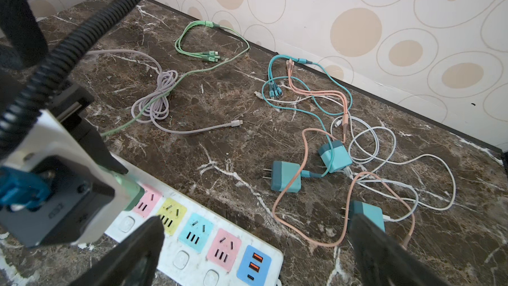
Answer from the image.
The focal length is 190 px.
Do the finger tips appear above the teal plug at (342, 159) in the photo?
No.
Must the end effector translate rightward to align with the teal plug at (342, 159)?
yes
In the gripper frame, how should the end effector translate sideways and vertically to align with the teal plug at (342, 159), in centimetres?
The in-plane displacement from the gripper axis to the teal plug at (342, 159) amounts to 15.3 cm right and 12.5 cm down.
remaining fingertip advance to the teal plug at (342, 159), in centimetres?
Only counting the approach direction, the teal plug at (342, 159) is forward of the fingertip plane by 20.0 cm.
